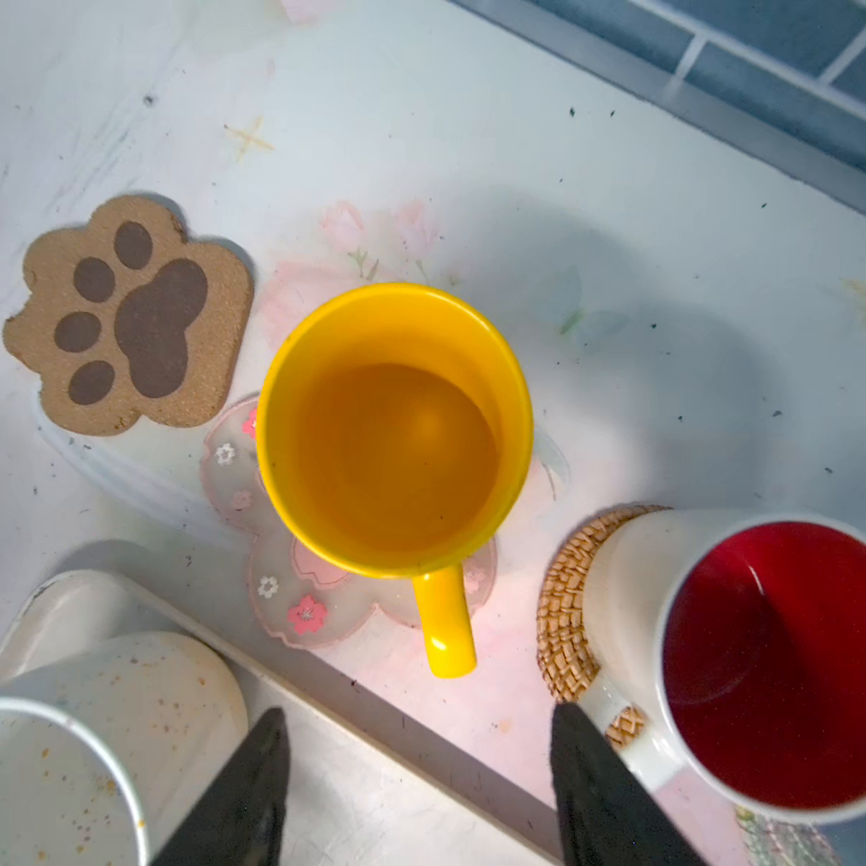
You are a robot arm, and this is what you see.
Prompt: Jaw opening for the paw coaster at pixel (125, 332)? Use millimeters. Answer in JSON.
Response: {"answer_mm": 114}

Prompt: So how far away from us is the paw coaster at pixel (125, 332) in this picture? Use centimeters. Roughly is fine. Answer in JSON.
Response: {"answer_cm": 25}

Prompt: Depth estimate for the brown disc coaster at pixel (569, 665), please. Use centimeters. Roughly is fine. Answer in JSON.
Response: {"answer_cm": 23}

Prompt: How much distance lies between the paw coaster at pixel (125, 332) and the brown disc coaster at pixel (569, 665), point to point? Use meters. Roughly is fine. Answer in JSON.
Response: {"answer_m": 0.27}

